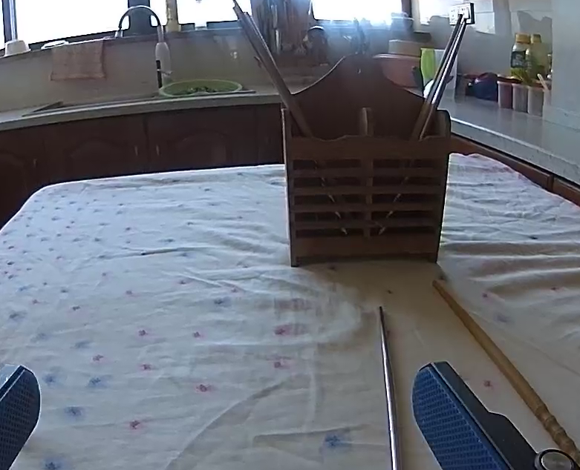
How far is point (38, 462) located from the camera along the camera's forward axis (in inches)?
7.37

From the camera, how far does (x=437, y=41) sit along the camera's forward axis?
1928 millimetres

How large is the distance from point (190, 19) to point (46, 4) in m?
0.72

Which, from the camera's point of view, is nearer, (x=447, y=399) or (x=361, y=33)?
(x=447, y=399)

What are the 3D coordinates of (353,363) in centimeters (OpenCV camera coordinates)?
(4.2, 8.1, 28.1)

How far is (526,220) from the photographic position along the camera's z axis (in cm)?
51.6

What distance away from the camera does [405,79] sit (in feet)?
5.72

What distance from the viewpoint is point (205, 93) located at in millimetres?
1454

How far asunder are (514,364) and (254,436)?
0.18 meters

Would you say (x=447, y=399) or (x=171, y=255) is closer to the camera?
(x=447, y=399)

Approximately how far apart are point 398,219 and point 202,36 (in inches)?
66.69

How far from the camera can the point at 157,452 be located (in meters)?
0.21

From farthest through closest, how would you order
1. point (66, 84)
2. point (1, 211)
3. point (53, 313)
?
point (66, 84)
point (1, 211)
point (53, 313)

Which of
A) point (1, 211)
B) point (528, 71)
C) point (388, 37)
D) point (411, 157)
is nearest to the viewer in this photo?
point (411, 157)

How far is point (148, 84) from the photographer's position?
181.3cm

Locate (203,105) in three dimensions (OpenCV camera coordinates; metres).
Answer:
(-0.268, -0.411, 1.391)

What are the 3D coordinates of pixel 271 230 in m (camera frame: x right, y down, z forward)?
(-0.020, -0.005, 0.488)

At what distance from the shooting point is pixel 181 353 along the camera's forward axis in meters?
0.29

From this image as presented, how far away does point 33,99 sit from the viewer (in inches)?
68.21

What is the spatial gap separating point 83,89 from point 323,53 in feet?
3.38

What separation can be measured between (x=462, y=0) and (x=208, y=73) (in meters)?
1.14

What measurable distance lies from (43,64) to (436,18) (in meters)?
1.80
